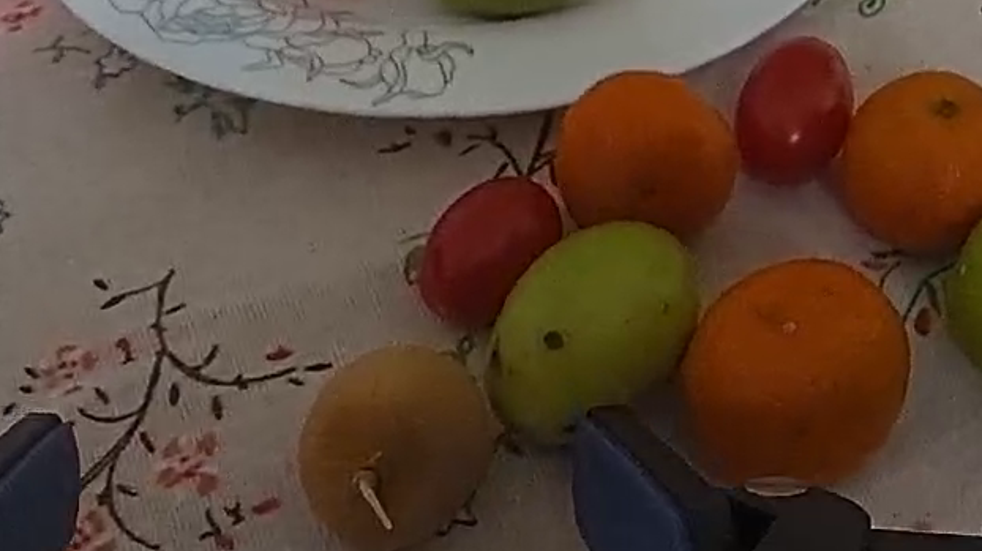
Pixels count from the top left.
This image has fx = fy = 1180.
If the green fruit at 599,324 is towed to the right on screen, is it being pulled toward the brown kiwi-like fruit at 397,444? No.
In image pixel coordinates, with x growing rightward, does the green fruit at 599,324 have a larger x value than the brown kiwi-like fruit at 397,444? Yes.
